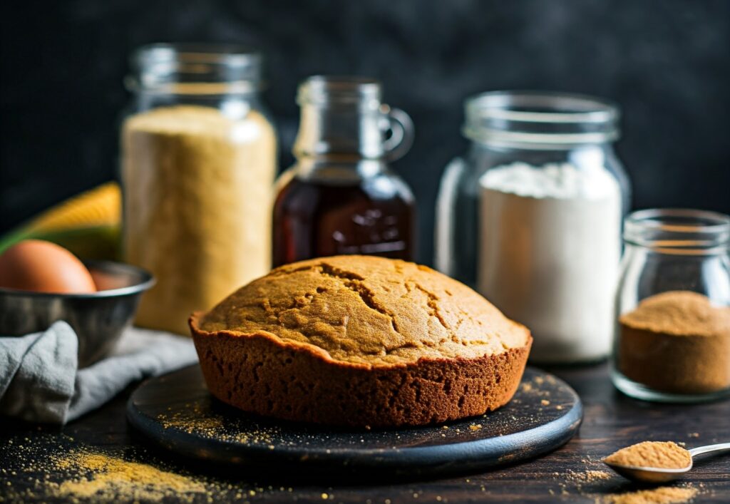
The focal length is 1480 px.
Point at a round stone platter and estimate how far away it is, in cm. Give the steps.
Position in the image: (353, 448)
Opposite edges: (130, 423), (572, 434)
Size in pixels = sqrt((572 - 130)**2 + (434 - 423)**2) = 442 px
Actual size ~ 22.2 cm
Distance = focal length * actual size / size in pixels = 1480 * 22.2 / 442 = 74.3 cm
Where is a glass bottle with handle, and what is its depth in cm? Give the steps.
Position in the image: (345, 177)
Opposite edges: (338, 254), (354, 78)
Size in pixels = sqrt((354 - 338)**2 + (254 - 78)**2) = 177 px
Actual size ~ 11.2 cm
Distance = focal length * actual size / size in pixels = 1480 * 11.2 / 177 = 93.6 cm
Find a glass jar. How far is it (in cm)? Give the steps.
Position in the image: (195, 178)
Opposite edges: (187, 331), (200, 47)
Size in pixels = sqrt((200 - 187)**2 + (331 - 47)**2) = 284 px
Actual size ~ 19.1 cm
Distance = focal length * actual size / size in pixels = 1480 * 19.1 / 284 = 99.5 cm
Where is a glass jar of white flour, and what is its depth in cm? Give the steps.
Position in the image: (538, 216)
Opposite edges: (518, 93), (562, 361)
Size in pixels = sqrt((562 - 518)**2 + (361 - 93)**2) = 272 px
Actual size ~ 17.2 cm
Distance = focal length * actual size / size in pixels = 1480 * 17.2 / 272 = 93.6 cm
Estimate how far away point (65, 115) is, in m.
1.269
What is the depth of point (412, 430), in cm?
74.8
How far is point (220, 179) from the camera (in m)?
0.982
